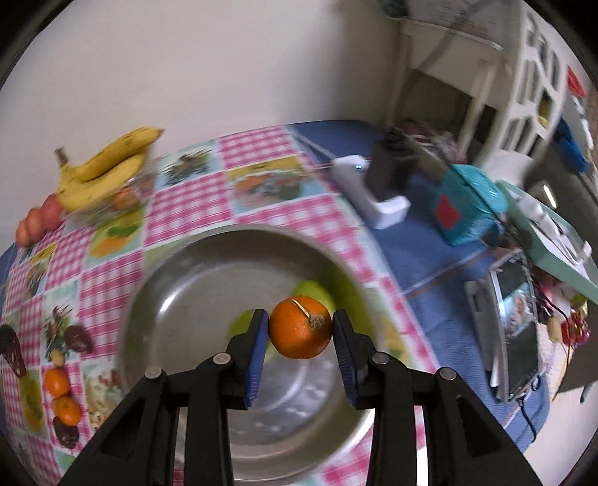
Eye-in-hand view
> Determine whether the spot at column 276, row 411 is located at a distance greater than 10 centimeters from the camera.
1) Yes 2) No
1
> Determine whether the spot at column 328, row 239 is located at a distance greater than 30 centimeters from the camera.
1) Yes 2) No
2
> Determine whether the spot at column 132, row 176 is located at a distance greater than 40 centimeters from the camera.
1) Yes 2) No
2
> Determine whether the spot at column 115, row 240 is located at a distance greater than 10 centimeters from the camera.
1) Yes 2) No
1
